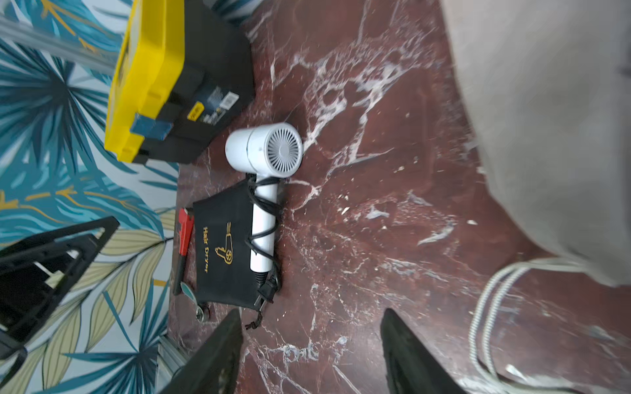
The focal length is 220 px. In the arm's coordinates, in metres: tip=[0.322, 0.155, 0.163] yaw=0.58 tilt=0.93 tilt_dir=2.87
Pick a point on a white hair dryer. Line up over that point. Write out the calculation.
White hair dryer: at (264, 149)
Spot straight below the gripper: (419, 277)
Gap right in the image ≈ -0.150 m
Gap up in the image ≈ 0.134 m
Image right, in the arm's axes = (cos(yaw), sin(yaw)) = (cos(0.58), sin(0.58)) = (0.836, 0.548)
Image up, in the arm's axes = (-sin(yaw), cos(yaw)) = (-0.548, 0.836)
Move = gap right × image right + gap up × image up = -0.150 × (0.836, 0.548) + 0.134 × (-0.548, 0.836) = (-0.199, 0.030) m
Goal = tip + move = (0.322, 0.155) + (-0.199, 0.030) = (0.123, 0.185) m
Distance to move = √((-0.199)² + 0.030²) = 0.201 m
Lined up before the move (within 0.02 m)? 0.201 ≥ 0.02, so no
